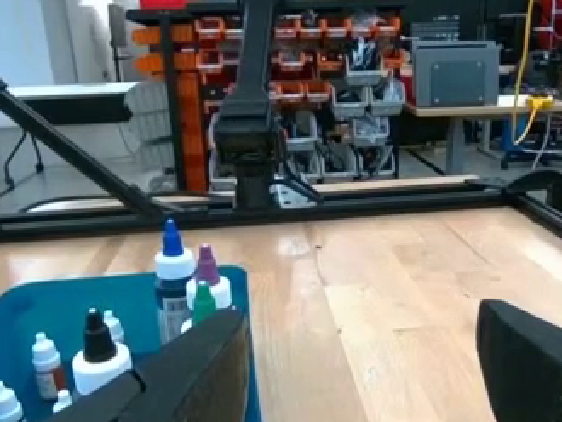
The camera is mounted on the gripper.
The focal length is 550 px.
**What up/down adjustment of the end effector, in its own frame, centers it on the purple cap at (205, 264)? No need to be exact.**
Down 85mm

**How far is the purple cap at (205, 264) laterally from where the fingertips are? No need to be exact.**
Left 76mm

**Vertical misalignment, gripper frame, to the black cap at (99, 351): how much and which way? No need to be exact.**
Down 93mm

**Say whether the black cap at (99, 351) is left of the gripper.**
Yep

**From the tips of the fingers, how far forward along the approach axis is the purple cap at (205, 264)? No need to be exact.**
Roughly 214mm

